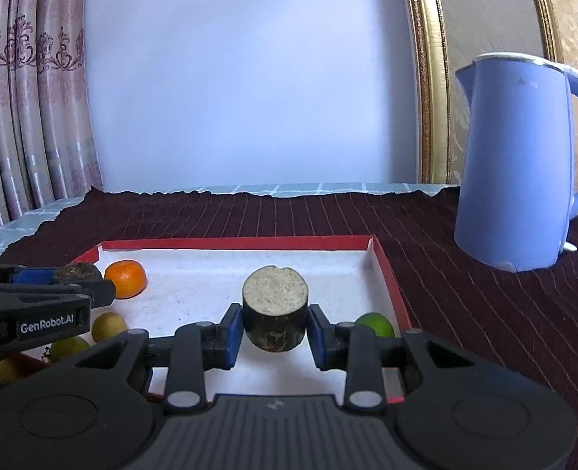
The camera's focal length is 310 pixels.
Q1. Find which of the point at (443, 397) and the point at (152, 162) lies farther from the camera.
[a] the point at (443, 397)
[b] the point at (152, 162)
A1. [b] the point at (152, 162)

Q2. Find which of the point at (330, 227) and the point at (42, 109) lies farther from the camera.
[a] the point at (42, 109)
[b] the point at (330, 227)
A2. [a] the point at (42, 109)

Q3. Find which of the point at (396, 174) and the point at (137, 171) lies farther from the camera.
[a] the point at (137, 171)
[b] the point at (396, 174)
A3. [a] the point at (137, 171)

Q4. Depth to the point at (109, 49), please.
[a] 17.6in
[b] 35.5in
A4. [b] 35.5in

Q5. If I drew a straight line from the point at (109, 49) to the point at (42, 109), how long would it be?
[a] 7.7in
[b] 14.1in
[c] 25.9in
A5. [b] 14.1in

